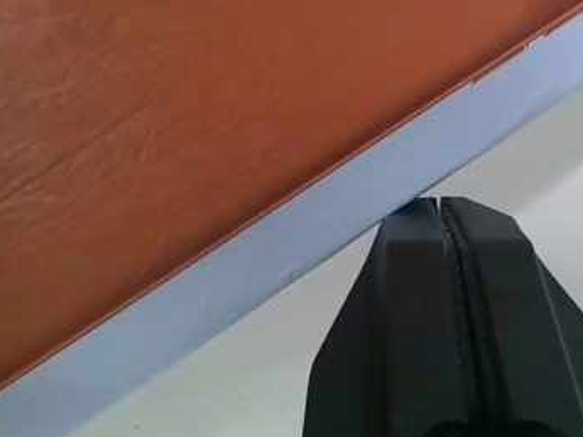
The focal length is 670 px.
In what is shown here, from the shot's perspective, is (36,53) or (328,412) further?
(36,53)

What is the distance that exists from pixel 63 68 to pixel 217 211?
0.097 feet

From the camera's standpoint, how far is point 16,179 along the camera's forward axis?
97mm

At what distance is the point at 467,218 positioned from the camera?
8.6 cm

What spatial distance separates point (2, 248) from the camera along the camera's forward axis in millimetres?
96

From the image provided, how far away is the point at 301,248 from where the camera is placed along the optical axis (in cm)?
8.8

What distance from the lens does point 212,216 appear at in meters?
0.096

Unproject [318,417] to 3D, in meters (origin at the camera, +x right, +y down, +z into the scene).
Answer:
(0.003, 0.019, 0.064)

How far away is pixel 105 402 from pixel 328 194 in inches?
1.52

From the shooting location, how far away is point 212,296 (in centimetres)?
8.8

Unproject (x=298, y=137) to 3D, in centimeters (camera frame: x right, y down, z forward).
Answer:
(0.1, -1.2, 9.6)

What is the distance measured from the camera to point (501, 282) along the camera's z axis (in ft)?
0.234

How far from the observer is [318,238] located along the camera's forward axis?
0.088m

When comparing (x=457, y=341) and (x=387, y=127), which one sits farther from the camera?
(x=387, y=127)

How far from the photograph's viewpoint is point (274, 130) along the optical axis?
0.317 ft

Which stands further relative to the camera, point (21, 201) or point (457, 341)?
point (21, 201)

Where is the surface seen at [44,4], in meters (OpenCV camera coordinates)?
(-0.034, -0.030, 0.096)

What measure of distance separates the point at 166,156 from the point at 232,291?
2.3cm

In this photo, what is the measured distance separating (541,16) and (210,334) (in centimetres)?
6.7

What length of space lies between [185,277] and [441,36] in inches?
1.99

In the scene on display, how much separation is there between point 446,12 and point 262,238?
0.044 meters
